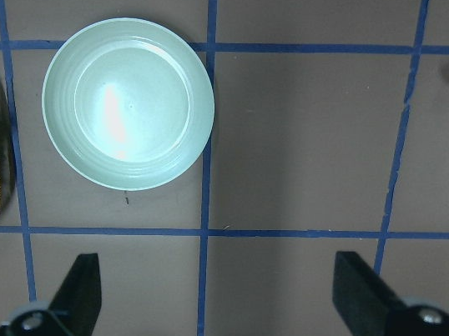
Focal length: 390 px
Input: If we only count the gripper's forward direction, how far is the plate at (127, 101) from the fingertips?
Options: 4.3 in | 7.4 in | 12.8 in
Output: 12.8 in
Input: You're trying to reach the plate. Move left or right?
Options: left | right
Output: left
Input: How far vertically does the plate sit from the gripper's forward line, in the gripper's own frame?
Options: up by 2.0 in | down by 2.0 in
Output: up by 2.0 in
